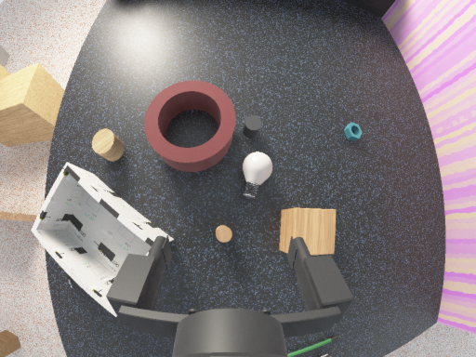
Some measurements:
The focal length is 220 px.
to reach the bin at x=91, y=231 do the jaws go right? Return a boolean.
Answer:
False
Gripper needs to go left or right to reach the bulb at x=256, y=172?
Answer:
Right.
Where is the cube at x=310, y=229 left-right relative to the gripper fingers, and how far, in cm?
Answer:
Right: 8.9 cm.
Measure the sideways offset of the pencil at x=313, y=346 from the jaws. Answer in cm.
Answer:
Right: 12.1 cm.
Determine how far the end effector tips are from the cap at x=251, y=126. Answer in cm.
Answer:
16.3 cm.
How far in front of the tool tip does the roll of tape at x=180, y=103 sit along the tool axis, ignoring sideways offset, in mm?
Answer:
158 mm.
